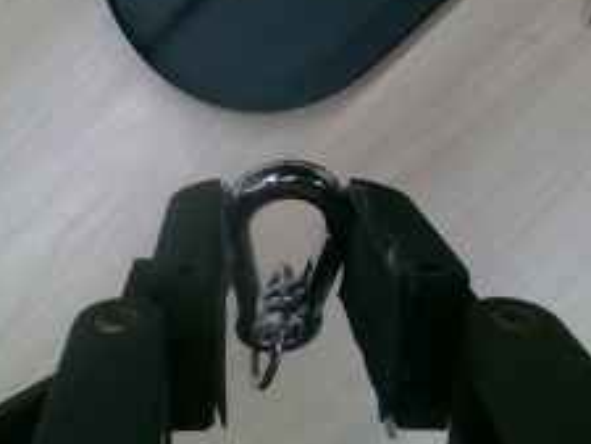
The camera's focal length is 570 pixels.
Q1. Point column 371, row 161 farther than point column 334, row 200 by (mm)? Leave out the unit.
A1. 186

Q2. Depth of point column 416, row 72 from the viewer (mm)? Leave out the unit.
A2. 295

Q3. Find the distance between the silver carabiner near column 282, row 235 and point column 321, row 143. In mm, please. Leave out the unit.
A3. 51

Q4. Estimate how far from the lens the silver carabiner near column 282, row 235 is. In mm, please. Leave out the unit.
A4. 296

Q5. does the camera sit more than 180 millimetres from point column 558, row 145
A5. Yep

